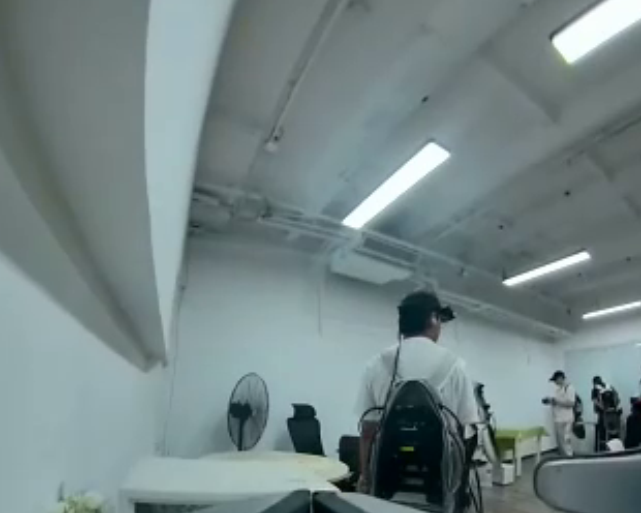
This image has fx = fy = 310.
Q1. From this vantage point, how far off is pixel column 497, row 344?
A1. Approximately 527 cm

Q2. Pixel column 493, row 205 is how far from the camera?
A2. Approximately 357 cm

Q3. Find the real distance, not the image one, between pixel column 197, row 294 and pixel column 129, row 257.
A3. Approximately 304 cm

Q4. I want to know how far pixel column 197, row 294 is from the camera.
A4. Approximately 351 cm

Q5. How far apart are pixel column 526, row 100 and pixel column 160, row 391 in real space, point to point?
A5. Approximately 425 cm

